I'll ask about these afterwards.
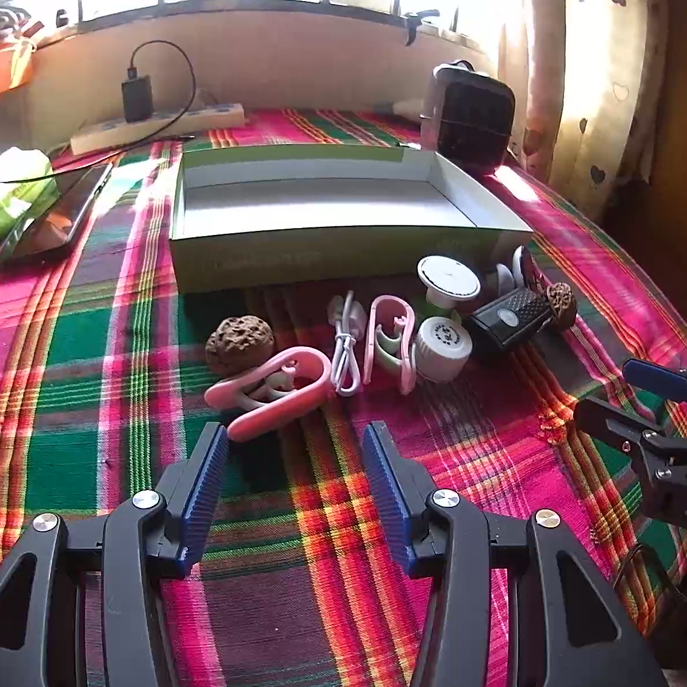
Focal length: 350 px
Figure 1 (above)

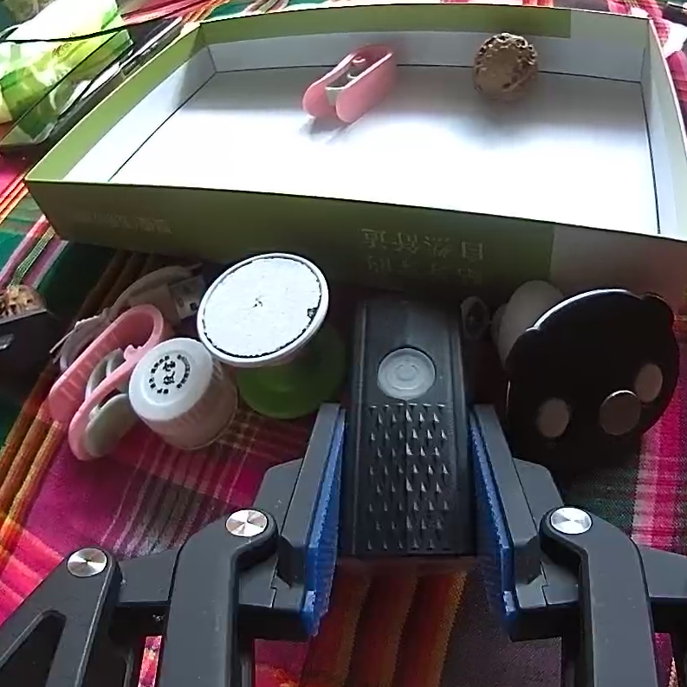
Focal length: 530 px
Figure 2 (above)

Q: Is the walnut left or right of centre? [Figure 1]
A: Left.
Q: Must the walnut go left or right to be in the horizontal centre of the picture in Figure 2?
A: Left.
